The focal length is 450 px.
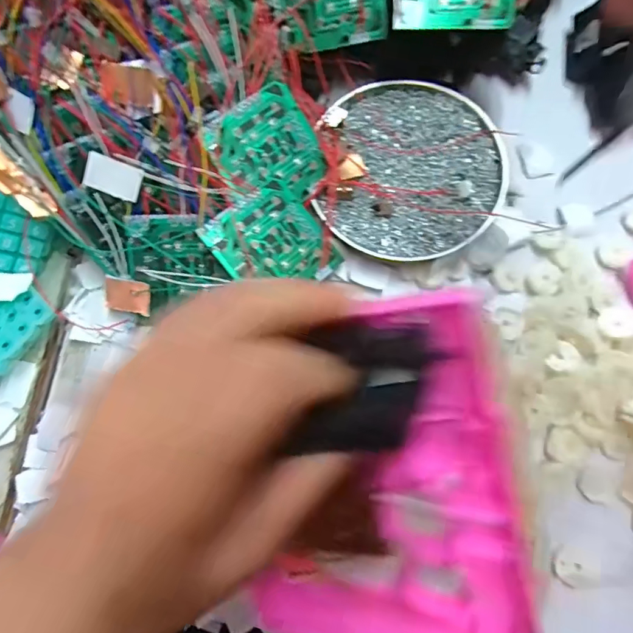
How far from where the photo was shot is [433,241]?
31.8cm

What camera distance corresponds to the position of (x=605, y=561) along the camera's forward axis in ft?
0.90

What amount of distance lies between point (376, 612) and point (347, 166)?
0.27m

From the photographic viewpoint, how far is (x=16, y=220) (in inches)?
11.22

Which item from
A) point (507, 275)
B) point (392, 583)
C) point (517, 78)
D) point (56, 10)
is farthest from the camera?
point (517, 78)

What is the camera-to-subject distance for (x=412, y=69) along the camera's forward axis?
1.196 ft

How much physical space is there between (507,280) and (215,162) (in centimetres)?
21.1

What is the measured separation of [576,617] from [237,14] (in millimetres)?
418

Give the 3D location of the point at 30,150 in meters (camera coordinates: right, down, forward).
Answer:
(-0.166, -0.096, 0.261)

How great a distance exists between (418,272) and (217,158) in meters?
0.15

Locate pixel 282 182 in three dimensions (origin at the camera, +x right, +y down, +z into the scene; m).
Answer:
(-0.022, -0.089, 0.299)

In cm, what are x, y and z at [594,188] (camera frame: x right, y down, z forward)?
(20.5, -9.4, 33.3)

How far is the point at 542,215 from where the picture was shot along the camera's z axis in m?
0.33

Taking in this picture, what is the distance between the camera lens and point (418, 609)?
211 mm

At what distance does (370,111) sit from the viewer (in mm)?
329

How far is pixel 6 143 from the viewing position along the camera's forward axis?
0.26 metres

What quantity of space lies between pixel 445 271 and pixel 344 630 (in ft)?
0.72

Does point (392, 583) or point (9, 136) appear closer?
point (392, 583)

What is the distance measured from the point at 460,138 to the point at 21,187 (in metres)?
0.29

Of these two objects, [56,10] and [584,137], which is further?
[584,137]

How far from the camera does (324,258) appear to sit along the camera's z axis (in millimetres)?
300

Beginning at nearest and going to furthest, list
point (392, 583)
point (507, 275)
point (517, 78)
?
point (392, 583) → point (507, 275) → point (517, 78)
